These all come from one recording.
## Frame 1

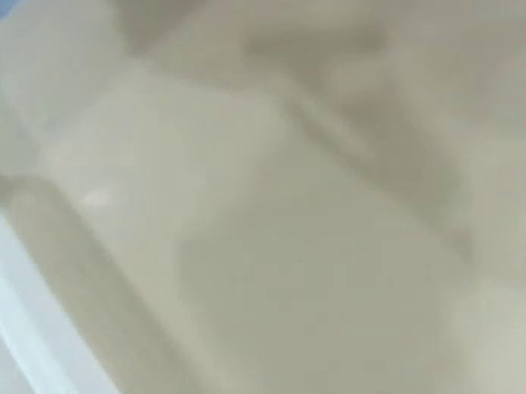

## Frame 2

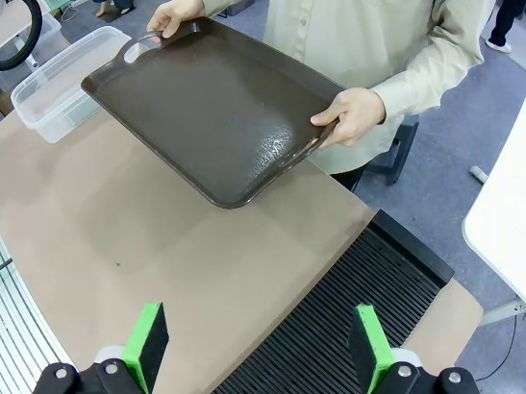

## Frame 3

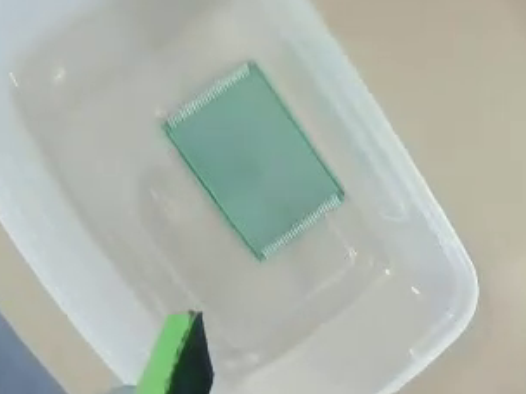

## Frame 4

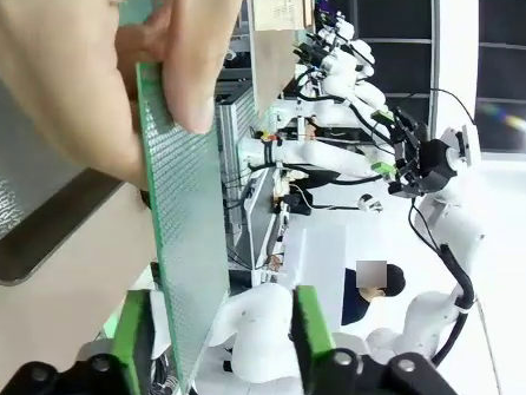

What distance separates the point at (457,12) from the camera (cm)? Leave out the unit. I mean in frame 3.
44.7

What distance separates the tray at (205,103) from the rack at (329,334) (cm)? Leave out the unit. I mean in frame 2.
42.2

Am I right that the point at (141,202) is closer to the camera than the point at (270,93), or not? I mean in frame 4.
Yes.

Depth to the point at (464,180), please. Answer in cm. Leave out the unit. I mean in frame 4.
71.3

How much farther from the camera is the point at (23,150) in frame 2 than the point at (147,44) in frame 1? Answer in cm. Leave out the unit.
37.6

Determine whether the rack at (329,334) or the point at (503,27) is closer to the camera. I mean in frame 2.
rack at (329,334)

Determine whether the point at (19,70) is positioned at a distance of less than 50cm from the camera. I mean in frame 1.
Yes.

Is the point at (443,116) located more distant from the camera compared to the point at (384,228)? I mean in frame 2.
Yes.

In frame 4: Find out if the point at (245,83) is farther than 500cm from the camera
No.

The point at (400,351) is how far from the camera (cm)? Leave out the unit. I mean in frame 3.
38.4

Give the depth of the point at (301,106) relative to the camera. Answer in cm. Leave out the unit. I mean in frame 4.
252.6

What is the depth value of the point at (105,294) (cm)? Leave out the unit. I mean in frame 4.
66.1

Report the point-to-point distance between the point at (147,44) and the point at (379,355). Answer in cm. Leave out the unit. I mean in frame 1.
23.8

